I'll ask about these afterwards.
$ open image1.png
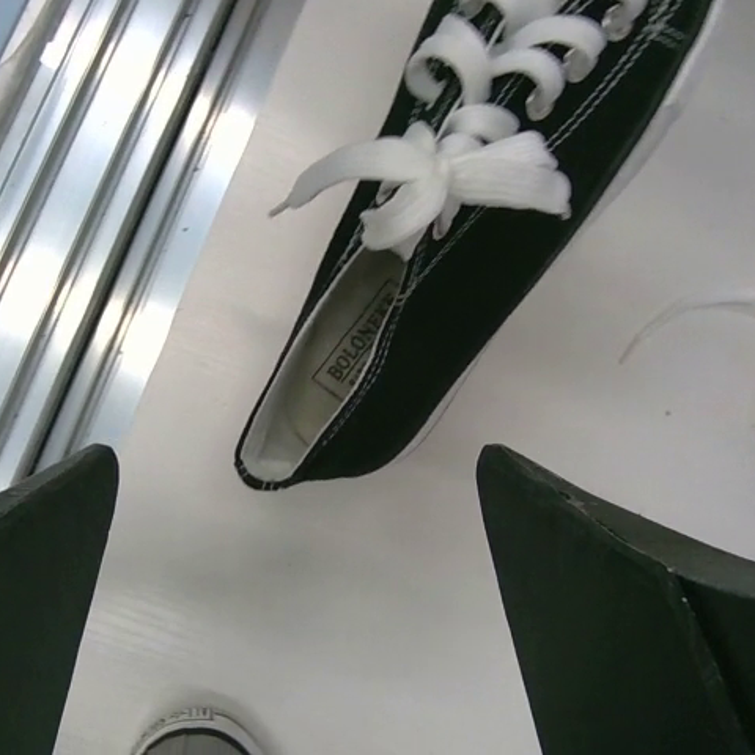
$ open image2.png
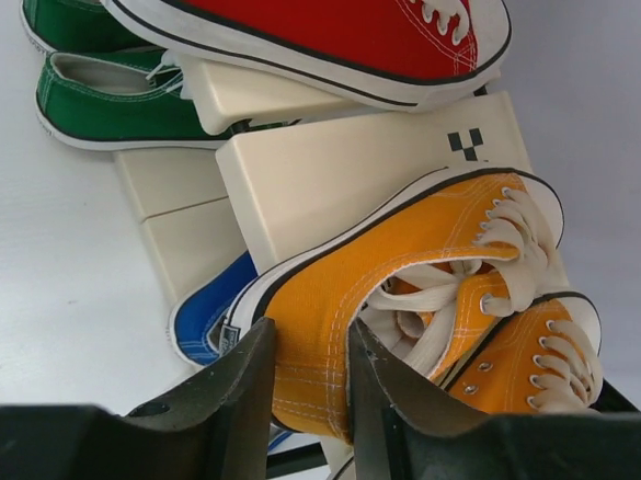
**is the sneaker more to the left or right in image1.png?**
right

